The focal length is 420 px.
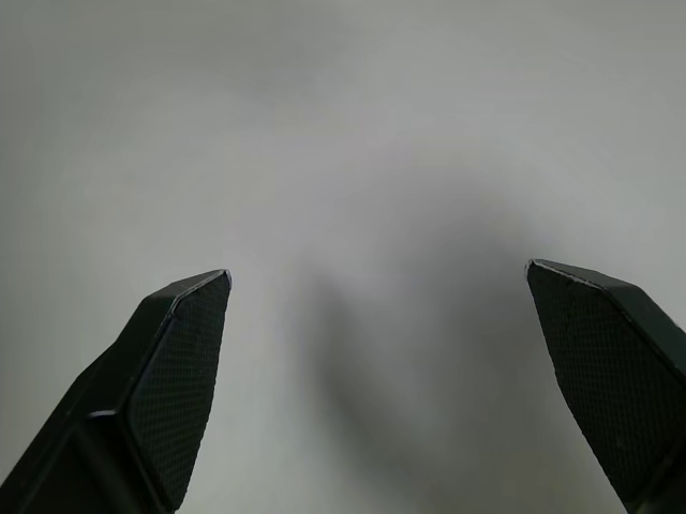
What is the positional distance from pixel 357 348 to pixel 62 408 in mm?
104

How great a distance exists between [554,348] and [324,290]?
0.288 feet

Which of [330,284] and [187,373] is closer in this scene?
[187,373]

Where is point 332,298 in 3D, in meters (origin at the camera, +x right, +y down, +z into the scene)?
(-0.002, 0.015, 0.158)

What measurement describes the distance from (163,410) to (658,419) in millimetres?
72

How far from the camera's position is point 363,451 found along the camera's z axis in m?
0.132

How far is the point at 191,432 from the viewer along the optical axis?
0.074 meters

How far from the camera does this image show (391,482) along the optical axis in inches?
5.01

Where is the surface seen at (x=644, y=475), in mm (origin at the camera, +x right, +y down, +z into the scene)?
(46, 33, 62)

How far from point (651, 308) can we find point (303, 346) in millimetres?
104

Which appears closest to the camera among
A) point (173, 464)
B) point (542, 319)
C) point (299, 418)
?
point (173, 464)

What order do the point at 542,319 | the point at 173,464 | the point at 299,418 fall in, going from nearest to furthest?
the point at 173,464, the point at 542,319, the point at 299,418

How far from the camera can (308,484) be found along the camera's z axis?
0.407 feet

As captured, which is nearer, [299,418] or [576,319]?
[576,319]

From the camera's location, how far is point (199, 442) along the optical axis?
0.077 metres

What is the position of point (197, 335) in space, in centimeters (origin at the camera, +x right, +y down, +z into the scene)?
(-2.6, 1.5, 7.8)

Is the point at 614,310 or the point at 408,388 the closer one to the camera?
the point at 614,310

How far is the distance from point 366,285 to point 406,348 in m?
0.028

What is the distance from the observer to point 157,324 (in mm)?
67

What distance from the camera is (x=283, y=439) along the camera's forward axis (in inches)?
5.13

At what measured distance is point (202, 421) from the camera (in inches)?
3.10

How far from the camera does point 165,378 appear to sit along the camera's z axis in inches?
2.54
